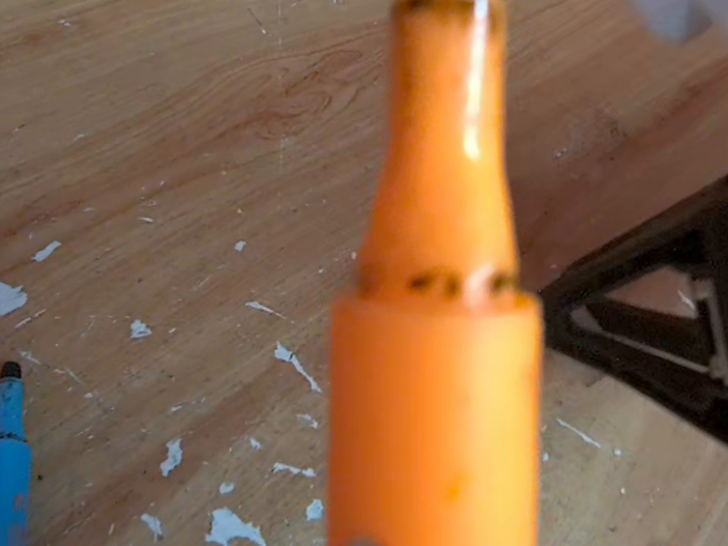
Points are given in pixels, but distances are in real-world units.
line length the spot at pixel (100,138) to the spot at pixel (146,157): 0.8 in
the spot at pixel (165,229) vs the spot at pixel (236,83) farther: The spot at pixel (236,83)
camera proximity the spot at pixel (562,66) vs the spot at pixel (146,157): The spot at pixel (146,157)
the spot at pixel (100,138) camera depth: 11.3 in
